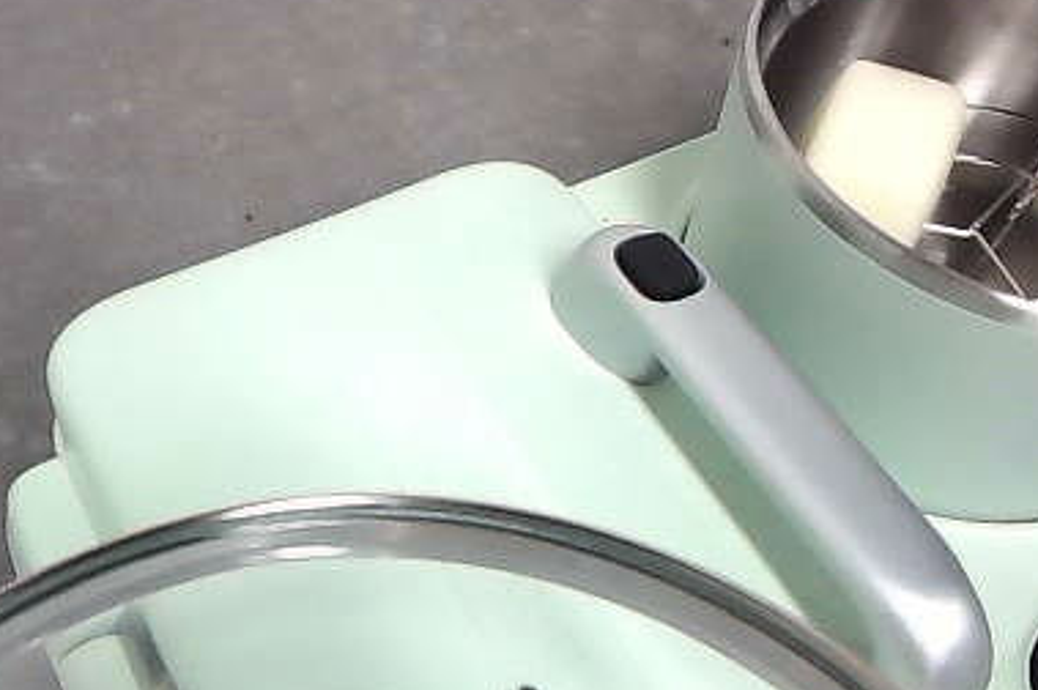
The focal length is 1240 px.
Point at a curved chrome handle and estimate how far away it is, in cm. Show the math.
Position in the image: (644, 310)
Edge pixels: (584, 244), (987, 681)
Apparent size = √((987 - 584)² + (681 - 244)²) = 594 px
True size ≈ 13.5 cm
Distance = focal length · true size / apparent size = 1240 · 13.5 / 594 = 28.2 cm
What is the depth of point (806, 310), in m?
0.315
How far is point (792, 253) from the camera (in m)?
0.310
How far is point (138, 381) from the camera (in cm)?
33.0
